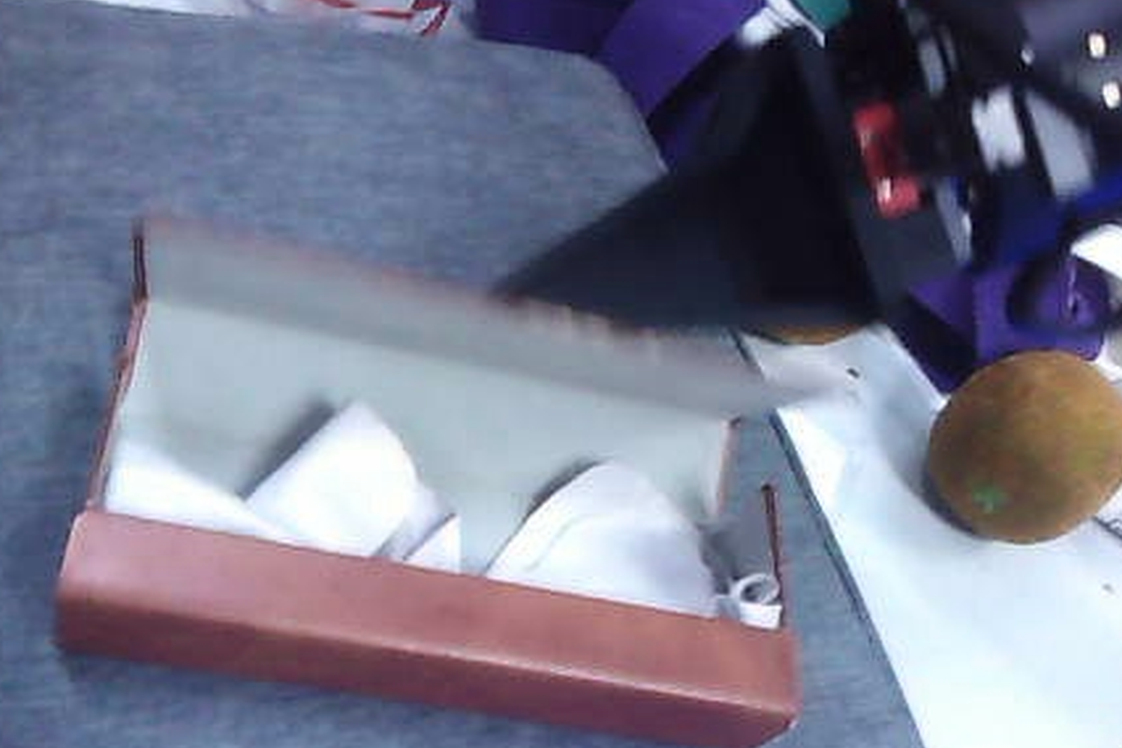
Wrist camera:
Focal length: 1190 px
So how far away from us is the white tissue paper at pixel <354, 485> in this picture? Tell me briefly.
Roughly 276 mm from the viewpoint.
